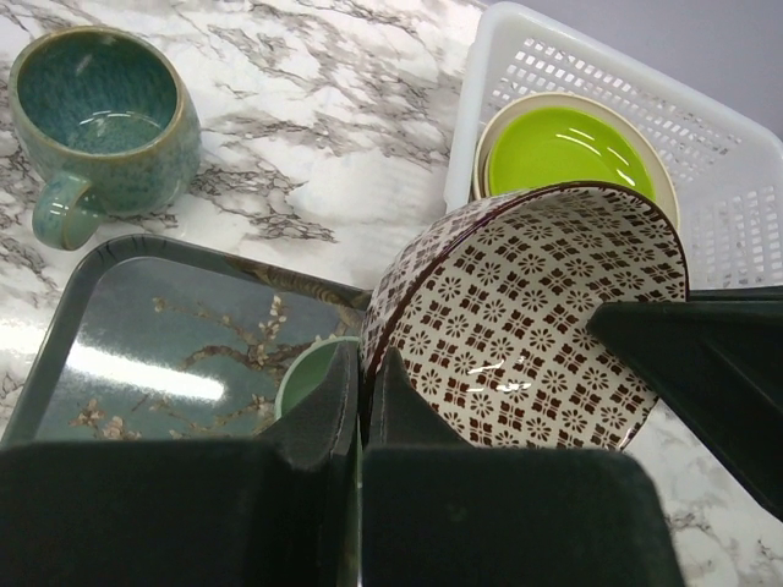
Does the dark teal handled mug come before or after the image centre in a right-to-left scan?

after

Viewed in portrait after a clockwise quarter-turn, does the grey tray at (173,341) lie toward the bottom or top?

top

